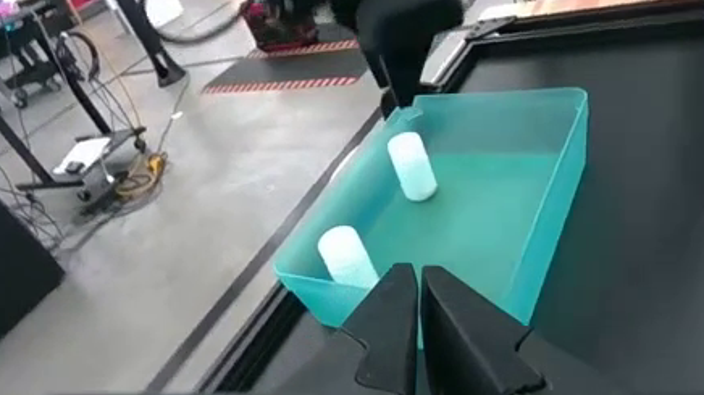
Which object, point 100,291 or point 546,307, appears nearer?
point 546,307

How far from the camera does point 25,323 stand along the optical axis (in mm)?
2180

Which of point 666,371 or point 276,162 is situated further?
point 276,162

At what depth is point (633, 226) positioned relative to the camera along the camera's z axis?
1.272 feet

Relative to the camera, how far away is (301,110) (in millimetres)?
2871

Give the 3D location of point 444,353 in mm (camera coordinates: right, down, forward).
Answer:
(15, 25, 82)

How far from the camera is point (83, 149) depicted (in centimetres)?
305.1

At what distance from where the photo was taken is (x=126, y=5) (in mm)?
3717

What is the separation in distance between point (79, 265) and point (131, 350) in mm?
794

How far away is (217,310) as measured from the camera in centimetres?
181.2

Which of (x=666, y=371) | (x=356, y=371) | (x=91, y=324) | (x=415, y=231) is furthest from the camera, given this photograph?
(x=91, y=324)

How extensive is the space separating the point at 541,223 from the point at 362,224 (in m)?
0.18

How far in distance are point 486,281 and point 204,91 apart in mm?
3549

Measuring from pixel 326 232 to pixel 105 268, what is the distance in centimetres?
217.7

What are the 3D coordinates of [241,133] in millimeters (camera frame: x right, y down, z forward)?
(-611, -358, 2921)

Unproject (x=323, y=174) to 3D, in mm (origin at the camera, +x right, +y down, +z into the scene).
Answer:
(-119, -97, 2248)

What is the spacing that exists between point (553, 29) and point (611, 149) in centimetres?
27.2

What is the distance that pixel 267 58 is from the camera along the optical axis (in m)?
3.72

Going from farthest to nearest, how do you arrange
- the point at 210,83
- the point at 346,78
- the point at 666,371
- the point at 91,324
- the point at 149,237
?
1. the point at 210,83
2. the point at 346,78
3. the point at 149,237
4. the point at 91,324
5. the point at 666,371

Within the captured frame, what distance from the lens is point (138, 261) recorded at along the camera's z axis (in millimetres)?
2249

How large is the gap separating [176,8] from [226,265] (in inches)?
156.05

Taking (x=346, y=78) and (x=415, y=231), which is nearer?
(x=415, y=231)

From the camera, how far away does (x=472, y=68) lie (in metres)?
0.69
